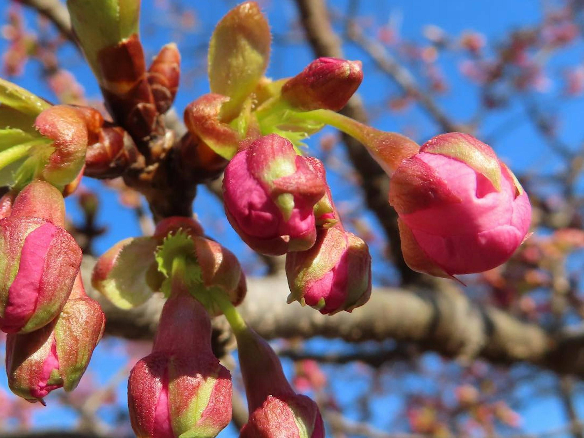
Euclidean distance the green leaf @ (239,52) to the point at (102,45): 1.4 cm
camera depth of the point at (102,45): 9.1 cm
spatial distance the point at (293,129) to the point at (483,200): 2.4 cm
